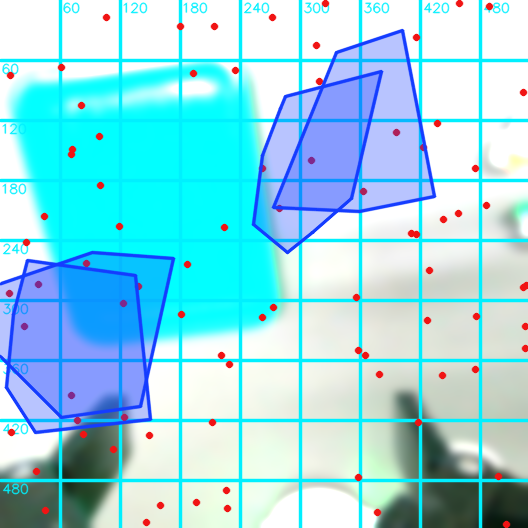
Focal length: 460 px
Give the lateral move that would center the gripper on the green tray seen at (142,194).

17.3 centimeters left.

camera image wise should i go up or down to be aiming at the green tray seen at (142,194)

Up.

